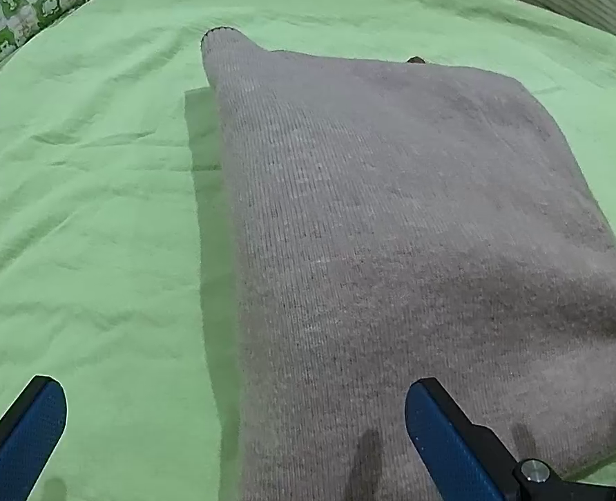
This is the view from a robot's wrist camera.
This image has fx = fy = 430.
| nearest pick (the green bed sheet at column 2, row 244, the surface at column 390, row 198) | The surface at column 390, row 198. |
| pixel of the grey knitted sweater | column 402, row 250 |
